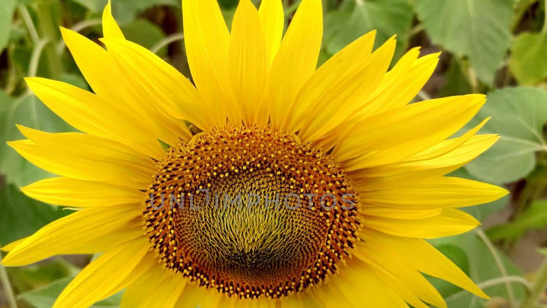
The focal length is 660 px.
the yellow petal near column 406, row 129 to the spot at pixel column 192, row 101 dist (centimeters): 9.1
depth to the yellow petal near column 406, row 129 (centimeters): 27.2
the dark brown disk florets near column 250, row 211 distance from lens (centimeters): 29.9
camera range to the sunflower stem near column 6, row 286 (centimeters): 53.3
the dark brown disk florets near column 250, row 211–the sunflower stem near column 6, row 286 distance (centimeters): 31.3
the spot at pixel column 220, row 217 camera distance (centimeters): 30.2
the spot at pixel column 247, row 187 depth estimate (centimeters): 29.5
